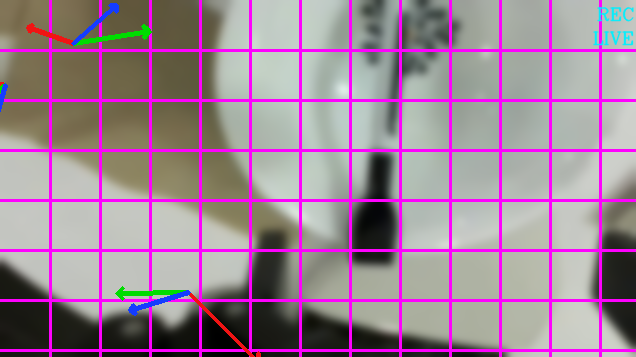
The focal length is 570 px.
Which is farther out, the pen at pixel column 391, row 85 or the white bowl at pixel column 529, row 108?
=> white bowl
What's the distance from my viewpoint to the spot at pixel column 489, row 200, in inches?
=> 8.7
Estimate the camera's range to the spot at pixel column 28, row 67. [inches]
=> 10.1
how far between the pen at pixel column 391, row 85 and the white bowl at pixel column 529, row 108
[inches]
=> 2.8
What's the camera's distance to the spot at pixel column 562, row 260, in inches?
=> 13.5
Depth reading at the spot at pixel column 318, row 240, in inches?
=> 12.0
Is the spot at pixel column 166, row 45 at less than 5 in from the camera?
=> no
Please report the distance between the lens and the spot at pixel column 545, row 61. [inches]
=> 8.8
